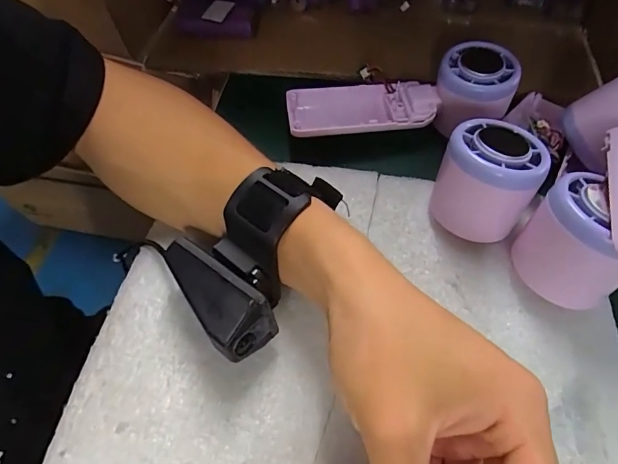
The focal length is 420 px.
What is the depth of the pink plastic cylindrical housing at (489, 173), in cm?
25.0
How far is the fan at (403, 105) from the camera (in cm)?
30.7
